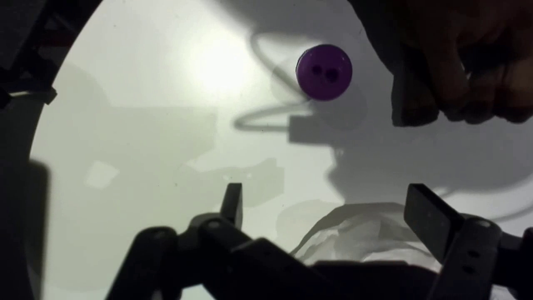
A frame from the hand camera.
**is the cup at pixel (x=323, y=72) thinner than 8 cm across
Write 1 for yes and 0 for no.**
1

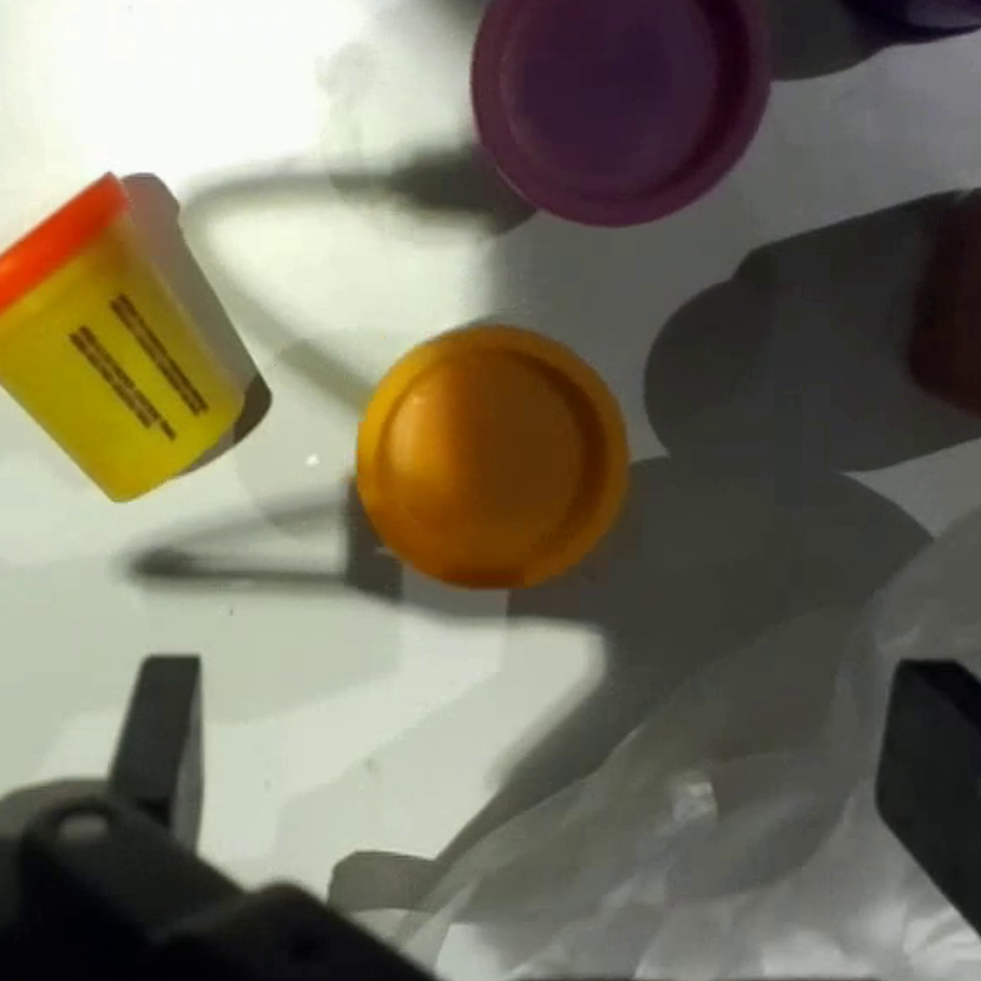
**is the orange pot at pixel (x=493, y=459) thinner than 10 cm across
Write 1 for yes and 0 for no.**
1

